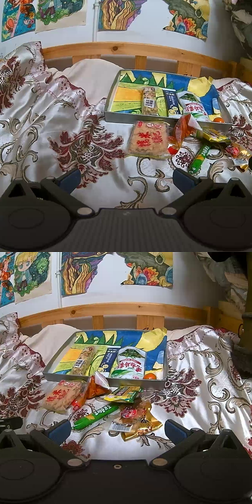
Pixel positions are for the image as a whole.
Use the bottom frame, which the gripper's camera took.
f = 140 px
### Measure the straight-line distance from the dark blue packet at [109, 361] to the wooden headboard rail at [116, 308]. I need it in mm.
274 millimeters

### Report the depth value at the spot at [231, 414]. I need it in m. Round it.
0.22 meters

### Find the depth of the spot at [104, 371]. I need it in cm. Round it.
39 centimeters

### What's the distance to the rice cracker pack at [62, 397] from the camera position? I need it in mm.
294 millimeters

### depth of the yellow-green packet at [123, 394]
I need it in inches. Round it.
11 inches

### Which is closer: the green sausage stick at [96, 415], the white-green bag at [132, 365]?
the green sausage stick

